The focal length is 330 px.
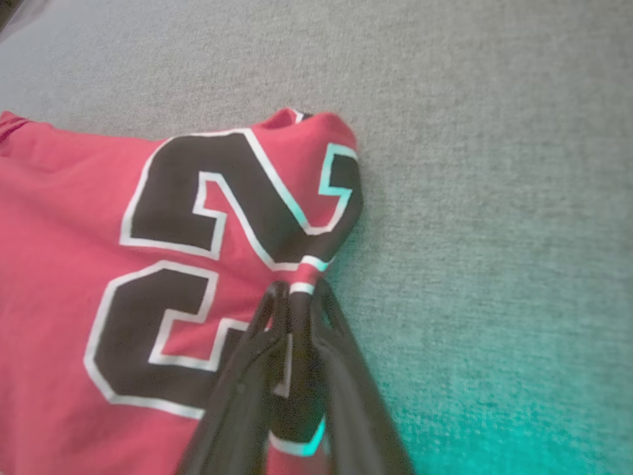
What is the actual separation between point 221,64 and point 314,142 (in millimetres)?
103

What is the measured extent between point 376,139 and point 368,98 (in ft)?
0.065

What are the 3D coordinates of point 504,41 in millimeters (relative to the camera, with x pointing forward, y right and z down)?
(119, 65, -68)

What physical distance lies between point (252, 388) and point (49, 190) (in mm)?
105

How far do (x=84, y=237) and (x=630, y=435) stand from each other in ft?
0.521

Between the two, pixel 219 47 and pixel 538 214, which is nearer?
pixel 538 214

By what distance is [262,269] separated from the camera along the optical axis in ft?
0.316

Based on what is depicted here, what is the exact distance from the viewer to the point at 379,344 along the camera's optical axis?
0.093m

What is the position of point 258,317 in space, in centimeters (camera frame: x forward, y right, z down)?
(8.5, -1.6, 2.2)

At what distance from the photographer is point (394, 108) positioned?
0.122 meters

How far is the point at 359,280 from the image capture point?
0.333 feet

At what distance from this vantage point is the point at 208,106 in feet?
0.515

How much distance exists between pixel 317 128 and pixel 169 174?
4.8 centimetres

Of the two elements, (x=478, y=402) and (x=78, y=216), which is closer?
(x=478, y=402)

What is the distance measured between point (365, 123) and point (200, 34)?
5.13 inches

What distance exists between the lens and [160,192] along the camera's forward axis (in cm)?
9.9

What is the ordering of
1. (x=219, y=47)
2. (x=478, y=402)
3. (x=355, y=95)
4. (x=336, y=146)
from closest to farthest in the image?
(x=478, y=402), (x=336, y=146), (x=355, y=95), (x=219, y=47)

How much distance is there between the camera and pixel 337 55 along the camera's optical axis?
14.2 cm

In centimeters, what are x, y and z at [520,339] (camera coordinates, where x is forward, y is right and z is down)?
(8.4, 5.2, 2.6)

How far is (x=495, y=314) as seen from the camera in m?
0.087

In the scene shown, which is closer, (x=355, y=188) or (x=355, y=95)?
(x=355, y=188)

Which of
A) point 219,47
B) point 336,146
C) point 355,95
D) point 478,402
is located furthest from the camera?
point 219,47

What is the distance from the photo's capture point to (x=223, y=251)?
3.82 inches
